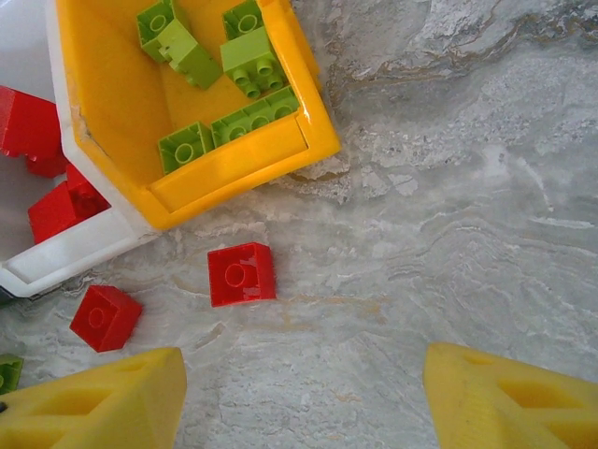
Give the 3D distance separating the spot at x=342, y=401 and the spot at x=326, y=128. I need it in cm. 14.3 centimetres
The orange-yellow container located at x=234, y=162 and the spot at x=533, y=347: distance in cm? 17.2 centimetres
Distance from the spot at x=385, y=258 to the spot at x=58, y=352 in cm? 24.8 centimetres
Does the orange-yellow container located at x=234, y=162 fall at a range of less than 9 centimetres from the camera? No
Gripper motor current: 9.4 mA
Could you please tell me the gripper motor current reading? 9.4 mA
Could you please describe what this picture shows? A yellow gripper is held above a grey, marble-patterned surface with toy bricks lying on it and sorted by colour in two bins.
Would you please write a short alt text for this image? Robot gripper view of colourful toy bricks and two bins on a grey surface.
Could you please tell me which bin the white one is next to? The white bin is next to the orange-yellow bin.
